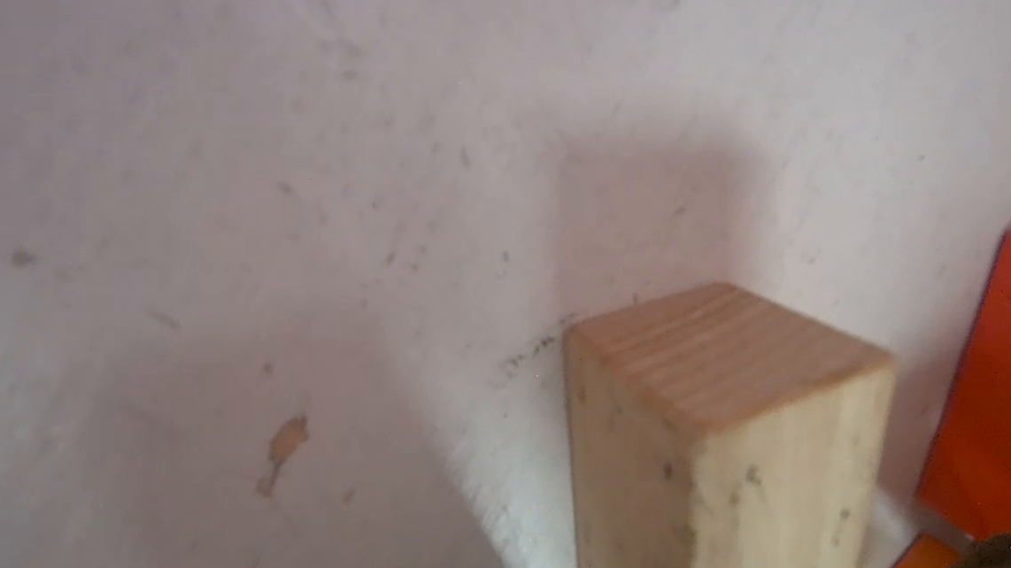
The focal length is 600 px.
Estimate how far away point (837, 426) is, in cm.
6.8
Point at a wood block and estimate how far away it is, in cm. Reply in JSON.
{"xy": [726, 399], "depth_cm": 6.6}
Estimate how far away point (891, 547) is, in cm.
14.4
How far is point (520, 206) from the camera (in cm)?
7.3
